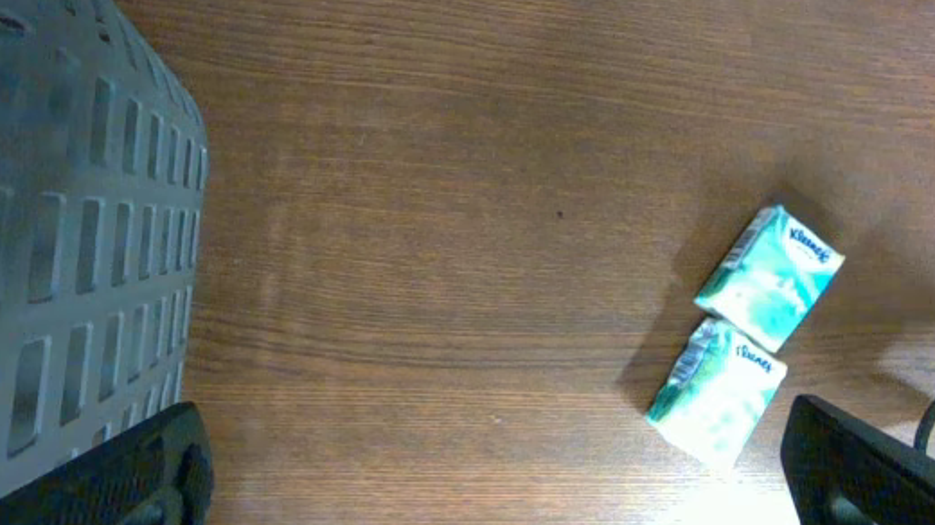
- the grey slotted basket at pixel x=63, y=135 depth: 14.8 centimeters.
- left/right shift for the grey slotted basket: Left 11.1 centimeters.
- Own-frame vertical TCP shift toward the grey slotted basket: Up.
